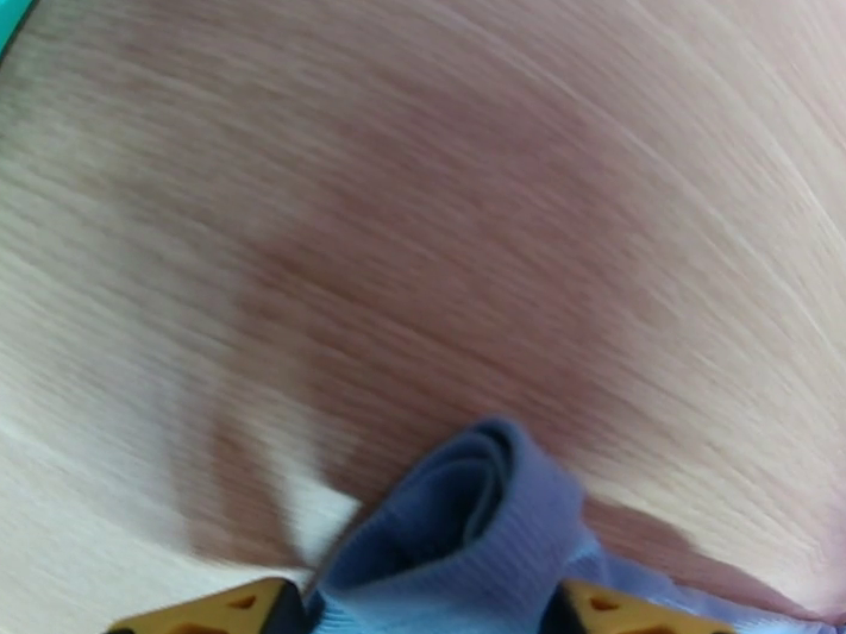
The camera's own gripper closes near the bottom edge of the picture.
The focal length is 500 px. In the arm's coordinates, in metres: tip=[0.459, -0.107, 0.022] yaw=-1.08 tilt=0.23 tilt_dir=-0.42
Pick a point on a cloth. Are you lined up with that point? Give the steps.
Cloth: at (428, 604)
Where the gripper would land: (428, 603)
Error right in the picture ~ -0.001 m
Error up in the picture ~ 0.006 m
Picture right, in the arm's axes = (cos(yaw), sin(yaw)) = (cos(-1.08), sin(-1.08)) = (0.471, -0.882)
Picture up, in the arm's axes = (-sin(yaw), cos(yaw)) = (0.882, 0.471)
Move = error right * picture right + error up * picture up = -0.001 * (0.471, -0.882) + 0.006 * (0.882, 0.471) = (0.005, 0.004) m
Target = tip + move = (0.459, -0.107) + (0.005, 0.004) = (0.464, -0.103) m
Length of the move = sqrt(0.005**2 + 0.004**2) = 0.006 m
Lined up (within 0.02 m)? 0.006 < 0.02, so yes
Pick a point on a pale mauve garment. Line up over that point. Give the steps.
Pale mauve garment: at (263, 236)
Where the gripper would land: (428, 603)
Error right in the picture ~ -0.025 m
Error up in the picture ~ 0.069 m
Picture right, in the arm's axes = (cos(yaw), sin(yaw)) = (cos(-1.08), sin(-1.08)) = (0.471, -0.882)
Picture up, in the arm's axes = (-sin(yaw), cos(yaw)) = (0.882, 0.471)
Move = error right * picture right + error up * picture up = -0.025 * (0.471, -0.882) + 0.069 * (0.882, 0.471) = (0.049, 0.055) m
Target = tip + move = (0.459, -0.107) + (0.049, 0.055) = (0.508, -0.052) m
Length of the move = sqrt(0.049**2 + 0.055**2) = 0.074 m
Lined up before moving (within 0.02 m)? 0.074 >= 0.02, so no
